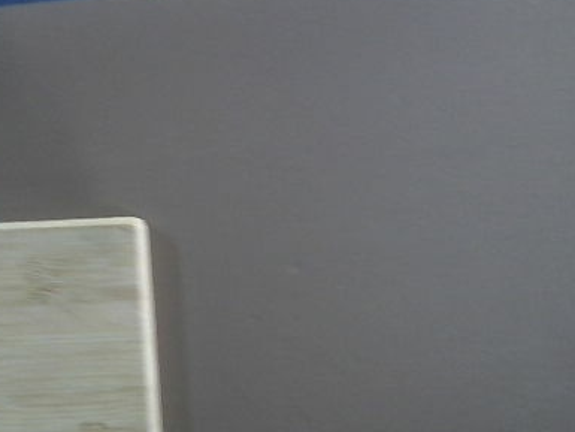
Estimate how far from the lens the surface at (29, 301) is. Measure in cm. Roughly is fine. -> 29 cm
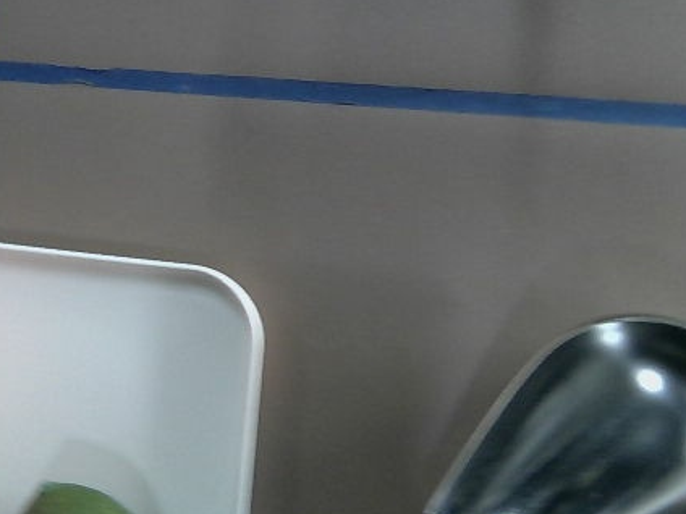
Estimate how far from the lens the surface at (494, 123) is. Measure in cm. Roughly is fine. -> 34 cm
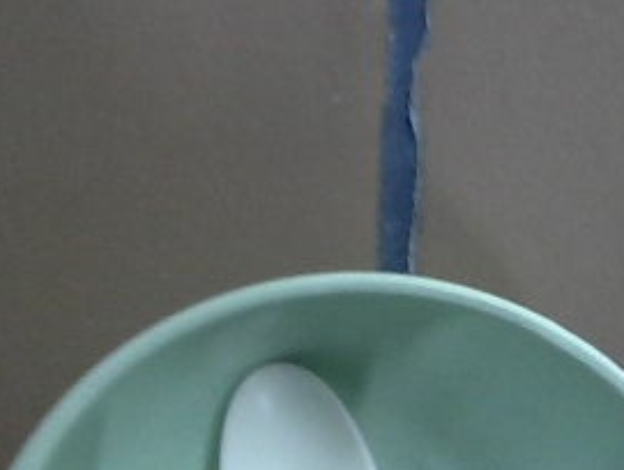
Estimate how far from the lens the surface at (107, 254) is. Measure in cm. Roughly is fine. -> 23 cm
